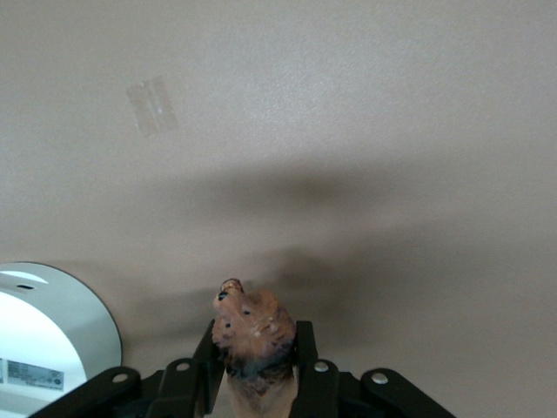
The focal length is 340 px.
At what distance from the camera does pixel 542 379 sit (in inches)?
8.43

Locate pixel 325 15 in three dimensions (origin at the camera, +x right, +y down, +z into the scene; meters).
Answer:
(0.023, -0.103, 0.175)

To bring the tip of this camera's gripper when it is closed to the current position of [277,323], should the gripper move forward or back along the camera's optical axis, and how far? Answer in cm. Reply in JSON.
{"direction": "back", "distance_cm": 2.2}

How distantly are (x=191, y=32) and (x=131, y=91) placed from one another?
46mm

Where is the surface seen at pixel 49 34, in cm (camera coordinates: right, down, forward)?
(-12.7, -9.8, 18.4)

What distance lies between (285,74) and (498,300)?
0.606 feet

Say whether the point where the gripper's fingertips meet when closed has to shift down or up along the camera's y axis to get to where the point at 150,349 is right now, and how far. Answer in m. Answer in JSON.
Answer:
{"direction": "down", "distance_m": 0.029}

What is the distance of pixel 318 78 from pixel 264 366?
145mm

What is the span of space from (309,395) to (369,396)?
22 mm

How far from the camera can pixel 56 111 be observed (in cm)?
19.2

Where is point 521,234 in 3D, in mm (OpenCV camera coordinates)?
(141, 13, 195)

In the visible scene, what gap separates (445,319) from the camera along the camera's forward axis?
20.9cm

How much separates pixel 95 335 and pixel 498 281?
244 mm

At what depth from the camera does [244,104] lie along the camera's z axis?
187mm

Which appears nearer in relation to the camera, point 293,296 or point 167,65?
point 167,65

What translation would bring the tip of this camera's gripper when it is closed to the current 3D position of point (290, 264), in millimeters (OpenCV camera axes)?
(16, -31, 41)

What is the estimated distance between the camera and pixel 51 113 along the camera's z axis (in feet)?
0.632

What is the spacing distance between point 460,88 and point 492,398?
19.7cm

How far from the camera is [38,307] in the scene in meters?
0.182

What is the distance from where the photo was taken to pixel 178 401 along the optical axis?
0.303 ft

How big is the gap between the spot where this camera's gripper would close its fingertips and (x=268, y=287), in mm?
48

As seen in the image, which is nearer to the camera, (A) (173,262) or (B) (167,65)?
(B) (167,65)

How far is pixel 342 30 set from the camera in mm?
177

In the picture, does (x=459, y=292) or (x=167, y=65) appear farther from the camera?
(x=459, y=292)

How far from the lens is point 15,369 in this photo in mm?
197
